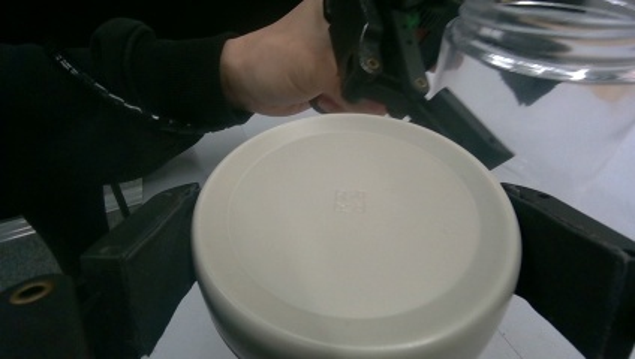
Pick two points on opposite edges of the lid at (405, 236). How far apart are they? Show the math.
Actual span ≈ 7.3 cm
Edge pixels: (192, 236), (520, 236)
Apparent span = 520 - 192 = 328 px
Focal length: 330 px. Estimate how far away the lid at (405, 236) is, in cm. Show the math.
Distance from the camera = focal length * actual span / apparent span = 330 * 7.3 / 328 = 7.3 cm
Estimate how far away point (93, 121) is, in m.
0.24
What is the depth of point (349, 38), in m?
0.14
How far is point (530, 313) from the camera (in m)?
0.20
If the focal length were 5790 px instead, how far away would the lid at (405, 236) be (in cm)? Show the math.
Distance from the camera = focal length * actual span / apparent span = 5790 * 7.3 / 328 = 128.9 cm
